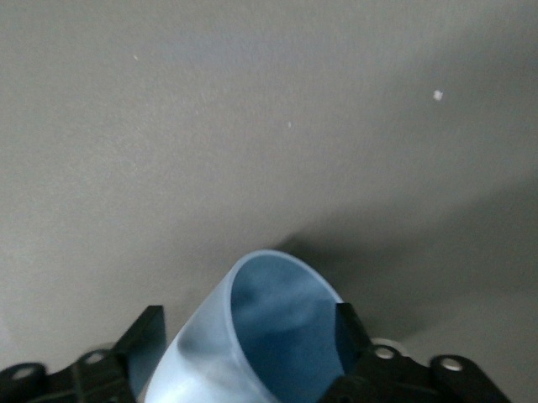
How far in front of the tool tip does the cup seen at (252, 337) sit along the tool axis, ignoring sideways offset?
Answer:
12 millimetres
